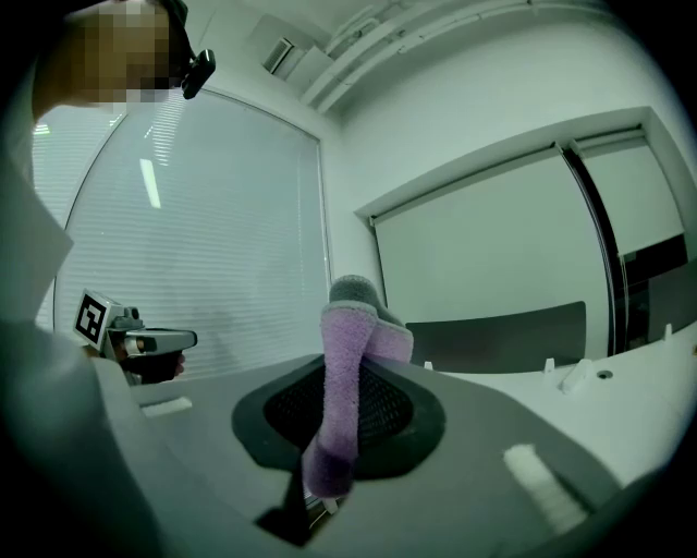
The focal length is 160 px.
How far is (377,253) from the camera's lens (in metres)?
1.249

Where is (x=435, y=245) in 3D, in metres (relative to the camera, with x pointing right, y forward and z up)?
(0.532, 0.914, 0.179)

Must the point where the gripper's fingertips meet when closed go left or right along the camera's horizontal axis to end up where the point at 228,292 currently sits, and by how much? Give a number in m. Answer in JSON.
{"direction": "left", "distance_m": 0.448}

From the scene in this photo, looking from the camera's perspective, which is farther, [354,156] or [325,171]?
[354,156]

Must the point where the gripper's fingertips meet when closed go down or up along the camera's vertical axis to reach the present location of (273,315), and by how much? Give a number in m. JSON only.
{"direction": "down", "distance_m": 0.119}

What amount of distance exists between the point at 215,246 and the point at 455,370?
46.11 inches

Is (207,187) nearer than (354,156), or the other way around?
(207,187)

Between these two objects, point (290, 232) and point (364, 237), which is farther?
point (364, 237)

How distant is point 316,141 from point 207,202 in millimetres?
973

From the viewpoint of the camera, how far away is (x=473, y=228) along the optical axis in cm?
76.2

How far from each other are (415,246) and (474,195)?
0.471 m

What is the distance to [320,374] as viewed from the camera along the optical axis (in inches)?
3.54

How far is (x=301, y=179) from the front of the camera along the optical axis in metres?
0.900

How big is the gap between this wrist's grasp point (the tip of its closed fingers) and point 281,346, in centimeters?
66.3

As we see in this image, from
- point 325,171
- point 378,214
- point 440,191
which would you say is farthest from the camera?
point 378,214

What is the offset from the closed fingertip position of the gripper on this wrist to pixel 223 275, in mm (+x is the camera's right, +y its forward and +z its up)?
(-467, 445, 54)

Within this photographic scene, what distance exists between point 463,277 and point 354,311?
947 millimetres

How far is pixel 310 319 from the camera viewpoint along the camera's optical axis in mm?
785

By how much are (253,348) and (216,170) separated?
31.51 inches

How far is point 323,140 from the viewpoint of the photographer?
1.092m

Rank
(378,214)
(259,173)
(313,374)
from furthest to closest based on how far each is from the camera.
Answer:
1. (378,214)
2. (259,173)
3. (313,374)

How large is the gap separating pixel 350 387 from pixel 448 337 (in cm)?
77.5

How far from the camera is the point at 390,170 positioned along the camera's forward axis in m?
0.980

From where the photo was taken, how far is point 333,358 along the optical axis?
0.092 meters

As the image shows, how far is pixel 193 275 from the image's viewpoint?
0.471 meters

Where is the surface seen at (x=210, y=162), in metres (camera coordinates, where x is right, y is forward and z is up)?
(-0.625, 0.540, 0.519)

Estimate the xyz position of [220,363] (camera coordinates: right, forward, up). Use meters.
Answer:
(-0.461, 0.474, -0.322)
